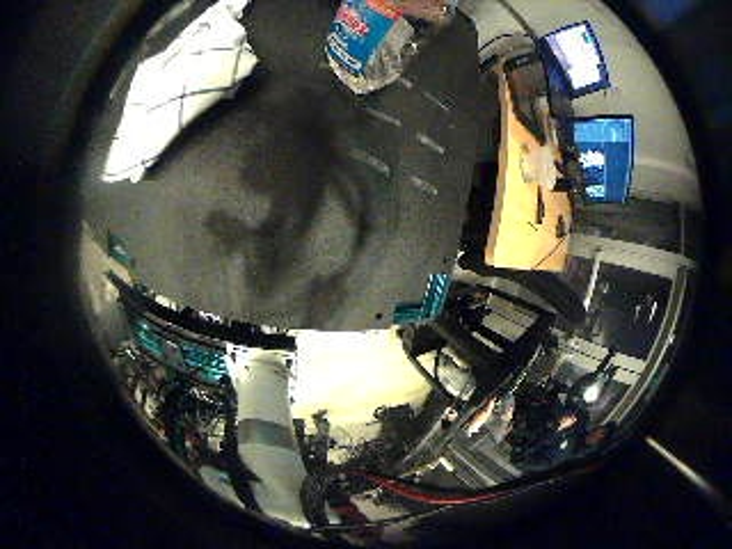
- Let me know the depth of the wooden desk. If something is missing from the image, reply "N/A".
- Around 39.5 centimeters
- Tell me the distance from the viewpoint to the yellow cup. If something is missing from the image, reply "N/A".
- N/A
- Please report the distance between the lens and the spot at pixel [280, 97].
- Around 13.3 centimeters
- camera to the spot at pixel [401, 220] distance pls
- Around 21.8 centimeters
